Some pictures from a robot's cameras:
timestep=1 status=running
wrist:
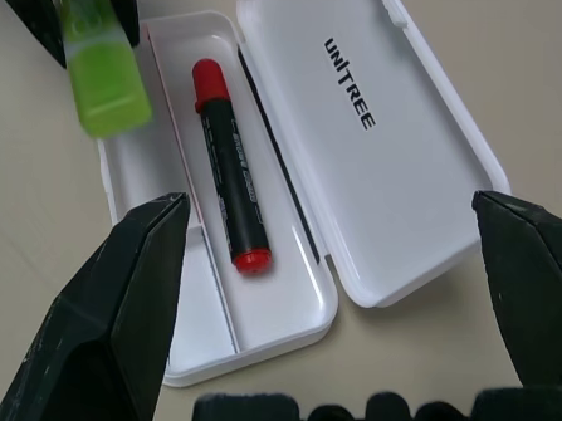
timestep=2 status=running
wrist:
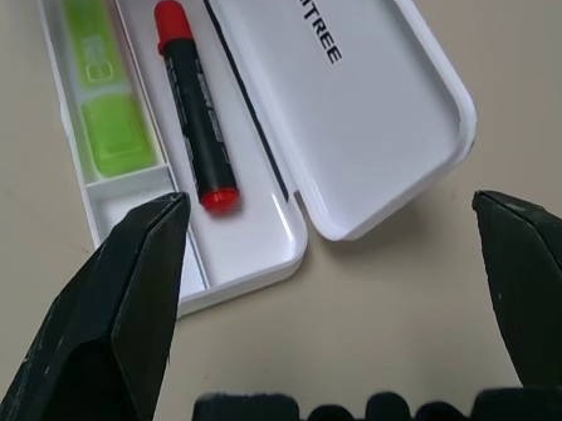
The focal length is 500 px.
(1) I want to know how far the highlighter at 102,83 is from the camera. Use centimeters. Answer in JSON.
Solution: {"answer_cm": 23.1}
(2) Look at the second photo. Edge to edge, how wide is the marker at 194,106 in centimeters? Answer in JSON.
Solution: {"answer_cm": 1.6}
